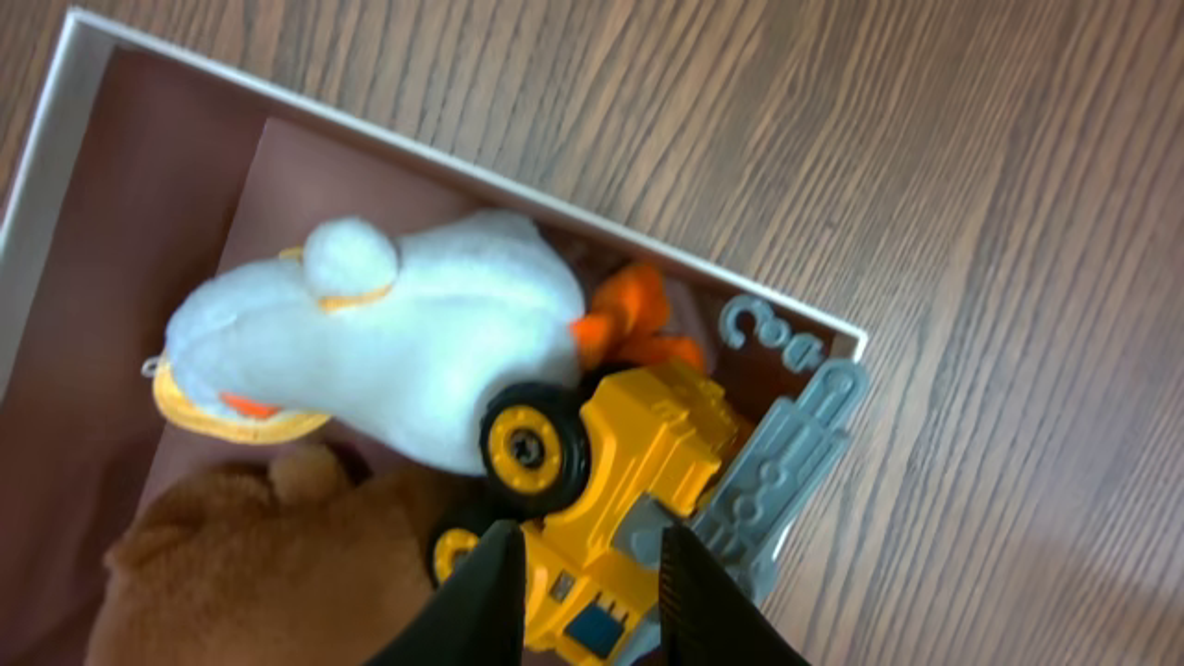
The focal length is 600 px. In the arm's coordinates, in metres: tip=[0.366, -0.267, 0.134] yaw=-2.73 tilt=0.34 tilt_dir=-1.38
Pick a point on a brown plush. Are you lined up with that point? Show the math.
Brown plush: at (265, 565)
Spot straight below the gripper: (571, 433)
Offset right in the picture ≈ -0.087 m
Offset up in the picture ≈ -0.042 m
Picture right, in the arm's axes = (cos(yaw), sin(yaw)) = (cos(-2.73), sin(-2.73)) = (-0.916, -0.400)
Picture up, in the arm's axes = (-sin(yaw), cos(yaw)) = (0.400, -0.916)
Move = offset right * picture right + offset up * picture up = -0.087 * (-0.916, -0.400) + (-0.042) * (0.400, -0.916) = (0.063, 0.073) m
New position = tip + move = (0.366, -0.267) + (0.063, 0.073) = (0.429, -0.194) m
Length of the move = sqrt(0.063^2 + 0.073^2) = 0.096 m
Lined up (within 0.02 m)? 0.096 >= 0.02, so no
